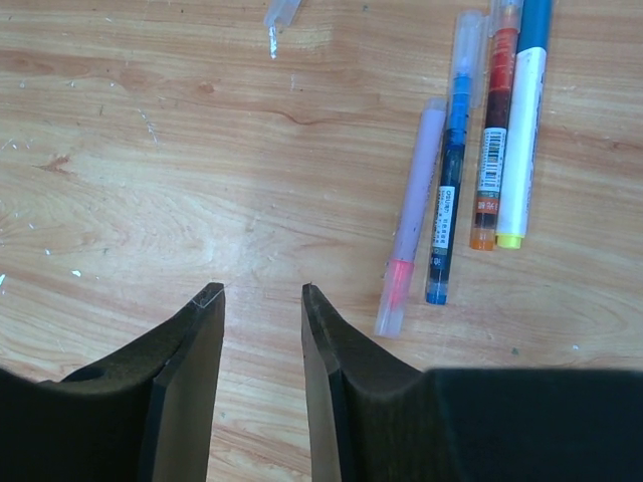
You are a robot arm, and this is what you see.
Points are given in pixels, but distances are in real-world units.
1. Measure the straight-line distance from the spot at [62, 348] to the spot at [60, 253].
6.1 cm.
2. How far away does the spot at [133, 138] sit from the point where this was shot?
25.1 cm.
3. Quick check: how far is the spot at [221, 146] from the spot at [290, 345]?
11.9 cm.
4. Find the real distance, not the image one, between the spot at [529, 192] and the spot at [133, 138].
21.8 cm.
5. depth of the spot at [529, 192]
21.3 cm.
6. Depth estimate for the spot at [221, 146], please.
24.2 cm.
